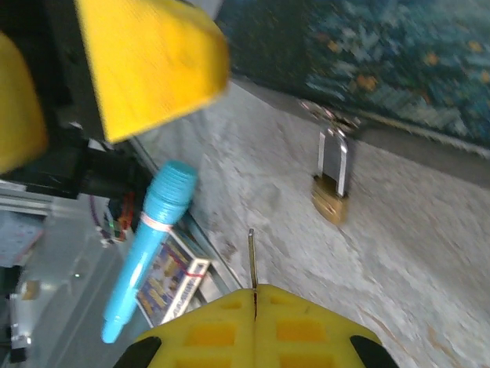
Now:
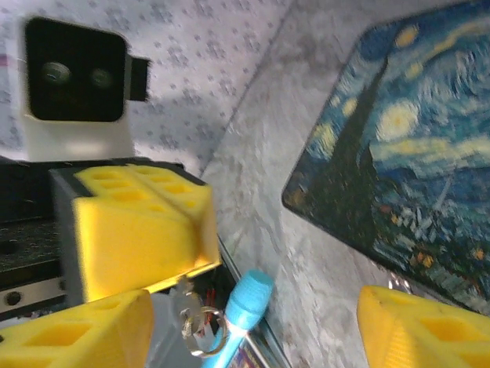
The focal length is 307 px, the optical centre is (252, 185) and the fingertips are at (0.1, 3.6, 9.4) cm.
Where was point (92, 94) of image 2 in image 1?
out of view
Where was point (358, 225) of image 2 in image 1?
[289, 64]
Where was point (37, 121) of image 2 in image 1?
out of view
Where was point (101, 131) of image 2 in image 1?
out of view
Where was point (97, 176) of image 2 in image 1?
out of view
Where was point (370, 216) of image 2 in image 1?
[303, 50]
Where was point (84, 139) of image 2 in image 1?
out of view
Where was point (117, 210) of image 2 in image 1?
out of view
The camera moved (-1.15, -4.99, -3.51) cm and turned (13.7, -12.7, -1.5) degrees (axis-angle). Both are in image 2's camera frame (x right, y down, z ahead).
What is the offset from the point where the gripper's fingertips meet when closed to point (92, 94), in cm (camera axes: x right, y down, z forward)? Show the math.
In image 1: out of view, so can't triangulate
Depth ≈ 12.3 cm
Right of the camera = (x − centre x) × depth / focal length = (92 − 252) × 12.3 / 307 = -6.4 cm
Down from the camera = (y − centre y) × depth / focal length = (94 − 185) × 12.3 / 307 = -3.6 cm
Offset = (right, down, depth) − fingertips = (-6.4, -3.6, 12.3) − (0.1, 3.6, 9.4) = (-6.5, -7.2, 2.9) cm
Between the fingers? no
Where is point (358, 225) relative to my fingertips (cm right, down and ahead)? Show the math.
In image 1: (289, 64)
Lens distortion: small
Corrected for the turn = (289, 64) rotated by (-13.7, 12.7, 1.5) degrees = (359, 141)
Disparity in y = 141 − 225 = -84 px
Pixels from centre = 141 − 185 = -44 px
Depth = (focal length × move down − pixels from centre × move ahead) / disparity = (307 × (-4.99) − (-44) × (-3.51)) / (-84) = (-1531.93 − 154.44) / (-84) = -1686.37 / (-84) = 20.1 cm
Right of the camera = (x − centre x) × depth / focal length = (358 − 252) × 20.1 / 307 = 6.9 cm
Down from the camera = (y − centre y) × depth / focal length = (225 − 185) × 20.1 / 307 = 2.6 cm
Offset = (right, down, depth) − fingertips = (6.9, 2.6, 20.1) − (0.1, 3.6, 9.4) = (6.8, -1.0, 10.7) cm
Between the fingers? no
